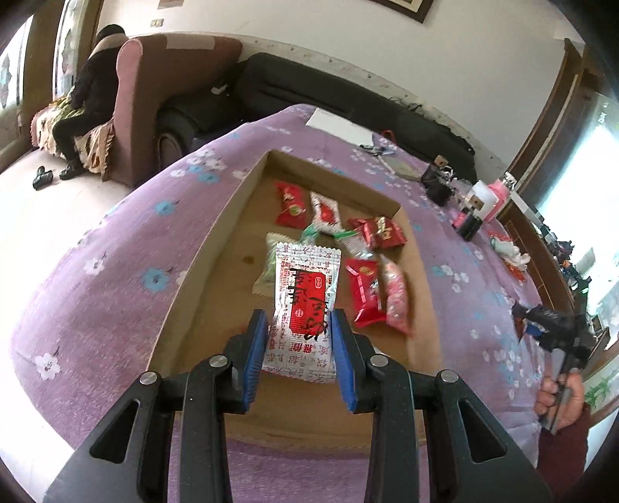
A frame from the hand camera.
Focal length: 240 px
Operator: Give the pixel coordinates of a pale green packet. Not visible? Then just say "null".
Robot: x=267, y=271
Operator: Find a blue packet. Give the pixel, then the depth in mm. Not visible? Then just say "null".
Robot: null
Operator: Could you tell me how far apart point x=112, y=205 and the black container seen at x=435, y=185 really are? Report lengths in mm. Not visible? Then just say "null".
Robot: about 1493 millimetres
Operator: Is the purple flowered cloth seen at x=115, y=271 less than 280 millimetres out from the lens? Not visible? Then just say "null".
Robot: yes
Operator: What depth would a depth sensor at the camera report for the shallow cardboard box seen at x=231, y=247? Report lengths in mm. Not visible? Then just say "null".
Robot: about 211 millimetres
